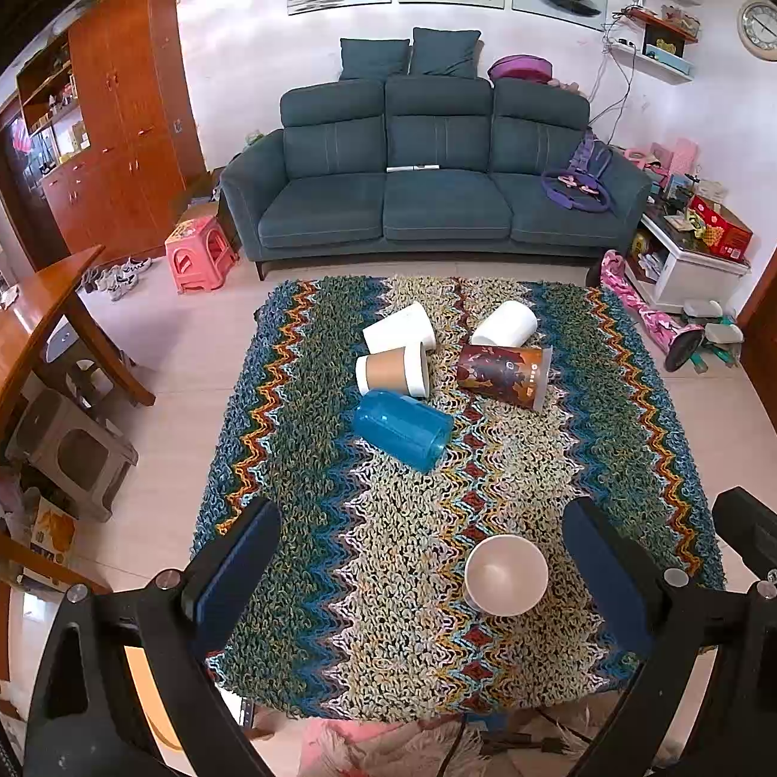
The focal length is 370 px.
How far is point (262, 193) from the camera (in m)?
1.470
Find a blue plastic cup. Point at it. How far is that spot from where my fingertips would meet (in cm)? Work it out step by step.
Where the fingertips would meet: pixel (417, 495), depth ≈ 13.1 cm
Blue plastic cup: pixel (408, 429), depth ≈ 38.7 cm
Ahead = object depth - fingertip depth = 38.7 - 13.1 = 25.6 cm
Right of the fingertips ≈ -1.0 cm
Down from the fingertips ≈ -0.3 cm
Straight-line distance = √(ahead² + right² + down²) = √(25.6² + (-1.0)² + (-0.3)²) = 25.6 cm
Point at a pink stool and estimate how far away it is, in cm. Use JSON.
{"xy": [202, 257], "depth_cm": 157.2}
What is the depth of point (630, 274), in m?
1.672
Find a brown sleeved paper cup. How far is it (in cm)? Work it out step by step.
Pixel: (514, 375)
Edges: (456, 365), (547, 379)
Span in pixels = √((547 - 456)² + (379 - 365)²) = 92 px
Physical span ≈ 11.2 cm
Distance = focal length · physical span / span in pixels = 370 · 11.2 / 92 = 45.0 cm
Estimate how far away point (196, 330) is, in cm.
154.3
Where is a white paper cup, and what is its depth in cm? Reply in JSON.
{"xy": [507, 573], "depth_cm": 27.4}
